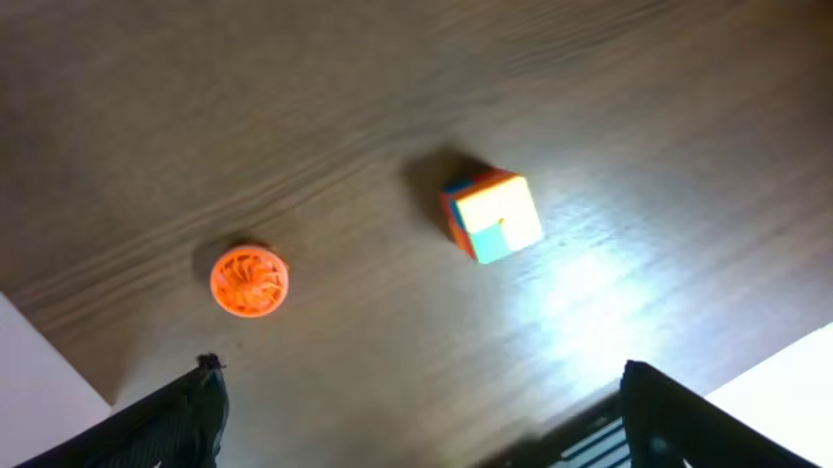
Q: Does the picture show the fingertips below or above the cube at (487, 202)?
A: In the picture, the fingertips are below the cube at (487, 202).
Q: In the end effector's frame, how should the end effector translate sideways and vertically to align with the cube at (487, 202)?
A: Aligning the claw with the cube at (487, 202) in the end effector's frame takes 1.9 in right and 1.2 in down.
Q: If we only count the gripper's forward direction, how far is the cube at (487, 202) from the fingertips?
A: Only counting the approach direction, the cube at (487, 202) is forward of the fingertip plane by 7.9 in.
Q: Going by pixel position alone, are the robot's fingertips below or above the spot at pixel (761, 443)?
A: The robot's fingertips appear above the spot at pixel (761, 443) in the photo.
